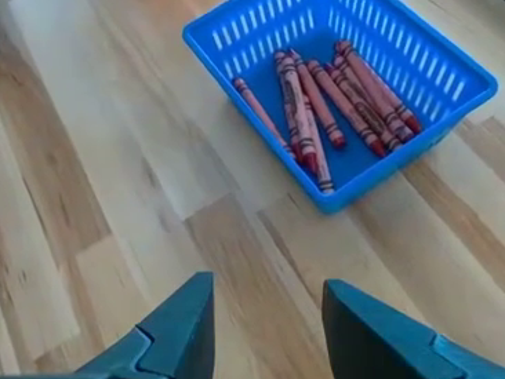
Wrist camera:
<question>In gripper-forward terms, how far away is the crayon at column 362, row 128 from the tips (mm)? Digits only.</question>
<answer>192</answer>
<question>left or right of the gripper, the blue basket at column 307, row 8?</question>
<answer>right</answer>
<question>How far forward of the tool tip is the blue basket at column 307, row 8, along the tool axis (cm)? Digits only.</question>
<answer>24.8</answer>
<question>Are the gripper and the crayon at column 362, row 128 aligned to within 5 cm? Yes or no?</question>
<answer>No</answer>
